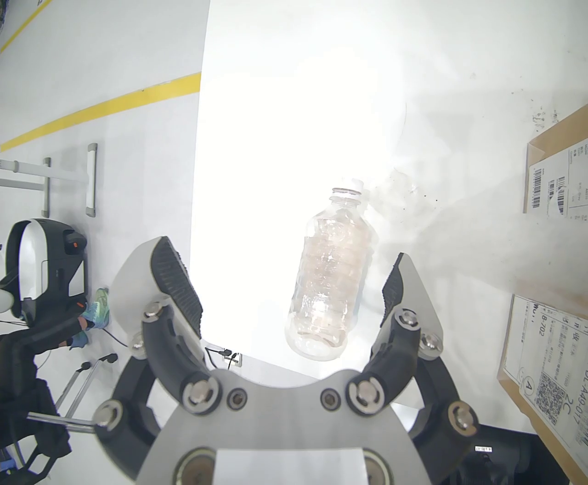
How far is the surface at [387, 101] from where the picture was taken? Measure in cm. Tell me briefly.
Looks like 23.2 centimetres.
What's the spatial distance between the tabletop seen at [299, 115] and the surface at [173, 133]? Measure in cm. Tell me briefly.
About 113.5 centimetres, straight-line.
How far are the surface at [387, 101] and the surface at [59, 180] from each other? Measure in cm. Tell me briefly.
Roughly 224.6 centimetres in a straight line.
